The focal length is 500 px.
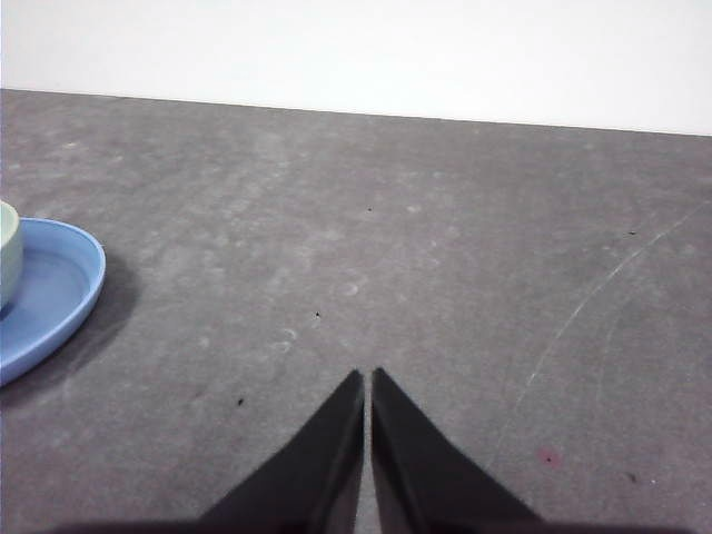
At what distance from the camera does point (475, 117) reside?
69.2 cm

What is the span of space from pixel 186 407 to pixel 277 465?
0.679 feet

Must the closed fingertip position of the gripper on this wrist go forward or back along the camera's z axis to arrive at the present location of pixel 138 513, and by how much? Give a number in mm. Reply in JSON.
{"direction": "forward", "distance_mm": 93}

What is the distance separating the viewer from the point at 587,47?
62.5 centimetres

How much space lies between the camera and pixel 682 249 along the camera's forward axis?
41.3 centimetres

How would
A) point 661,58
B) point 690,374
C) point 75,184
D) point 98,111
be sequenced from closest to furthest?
point 690,374, point 75,184, point 661,58, point 98,111

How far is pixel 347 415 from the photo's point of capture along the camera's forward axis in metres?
0.10

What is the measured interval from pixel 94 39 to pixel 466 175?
576 mm

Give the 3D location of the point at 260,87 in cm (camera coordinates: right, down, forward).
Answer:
(-14.9, -25.5, 71.9)

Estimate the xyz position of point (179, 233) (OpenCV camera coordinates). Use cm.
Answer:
(-15.5, -2.7, 42.2)

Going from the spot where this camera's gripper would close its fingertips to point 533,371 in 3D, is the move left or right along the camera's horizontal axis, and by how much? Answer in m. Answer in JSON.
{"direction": "right", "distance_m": 0.097}

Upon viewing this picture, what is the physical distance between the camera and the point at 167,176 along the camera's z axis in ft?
1.71

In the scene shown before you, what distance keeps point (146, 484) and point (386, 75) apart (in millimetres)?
592

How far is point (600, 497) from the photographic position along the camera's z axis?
226 millimetres

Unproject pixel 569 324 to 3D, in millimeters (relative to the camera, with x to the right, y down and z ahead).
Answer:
(133, 38, 329)

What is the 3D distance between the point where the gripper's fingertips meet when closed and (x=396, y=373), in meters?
0.17

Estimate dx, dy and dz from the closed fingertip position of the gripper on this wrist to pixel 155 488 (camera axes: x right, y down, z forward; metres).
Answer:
(-0.095, 0.071, 0.103)

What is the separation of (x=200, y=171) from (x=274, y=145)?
105mm

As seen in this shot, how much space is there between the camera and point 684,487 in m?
0.23

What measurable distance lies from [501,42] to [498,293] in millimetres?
420

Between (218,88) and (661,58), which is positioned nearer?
(661,58)

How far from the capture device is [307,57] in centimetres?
68.6

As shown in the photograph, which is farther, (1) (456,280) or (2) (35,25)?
(2) (35,25)

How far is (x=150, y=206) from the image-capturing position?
0.46 meters

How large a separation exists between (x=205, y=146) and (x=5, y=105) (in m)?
0.37

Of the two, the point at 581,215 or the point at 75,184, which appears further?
the point at 75,184

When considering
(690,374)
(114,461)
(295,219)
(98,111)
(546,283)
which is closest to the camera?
(114,461)
